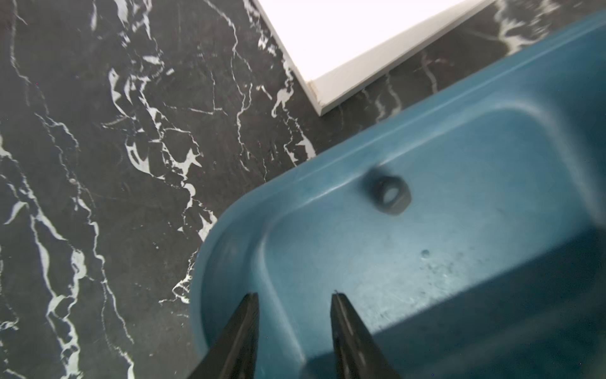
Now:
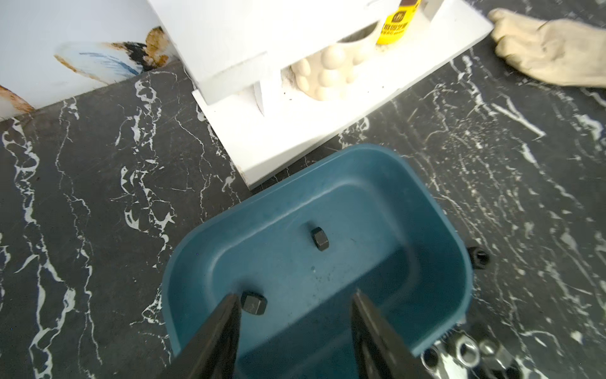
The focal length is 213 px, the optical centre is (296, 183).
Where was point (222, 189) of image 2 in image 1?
[273, 113]
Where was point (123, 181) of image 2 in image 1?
[115, 95]
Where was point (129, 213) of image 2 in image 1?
[132, 148]
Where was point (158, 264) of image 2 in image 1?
[186, 227]
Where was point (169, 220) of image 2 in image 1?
[193, 161]
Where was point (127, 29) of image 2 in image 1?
out of view
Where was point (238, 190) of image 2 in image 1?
[300, 115]
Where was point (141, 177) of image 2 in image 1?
[141, 89]
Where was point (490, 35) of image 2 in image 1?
out of view
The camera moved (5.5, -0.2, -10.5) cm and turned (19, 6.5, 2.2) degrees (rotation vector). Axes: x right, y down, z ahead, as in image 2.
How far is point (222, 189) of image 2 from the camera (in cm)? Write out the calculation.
Same point in image 1: (273, 113)
Lens distortion: small
With the camera's turn undone = (273, 113) rotated by (-19, -6.5, -2.2) degrees = (248, 187)
Parallax in x = 248 - 222 = 26 px
Pixels from centre = 248 - 296 = -48 px
Depth = (focal length × move right - pixels from centre × move ahead) / parallax = (213 × 5.5 - (-48) × (-10.5)) / 26 = (1171.5 - 504) / 26 = 667.5 / 26 = 25.7 cm
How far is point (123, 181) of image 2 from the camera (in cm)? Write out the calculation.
Same point in image 1: (115, 95)
Lens distortion: small
With the camera's turn undone = (115, 95) rotated by (-19, -6.5, -2.2) degrees = (83, 173)
Parallax in x = 83 - 123 = -40 px
Pixels from centre = 83 - 296 = -213 px
Depth = (focal length × move right - pixels from centre × move ahead) / parallax = (213 × 5.5 - (-213) × (-10.5)) / (-40) = (1171.5 - 2236.5) / (-40) = -1065 / (-40) = 26.6 cm
